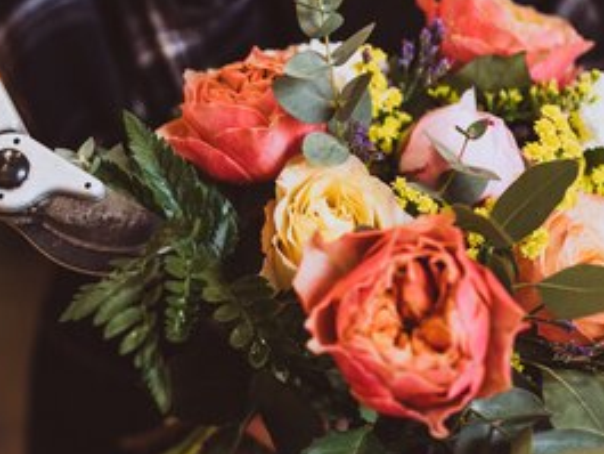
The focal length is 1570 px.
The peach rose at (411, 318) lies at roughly 583mm from the camera.
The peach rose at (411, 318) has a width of 88mm.
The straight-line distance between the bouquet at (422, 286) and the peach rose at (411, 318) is 14mm.
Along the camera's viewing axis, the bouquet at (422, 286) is 575mm out.
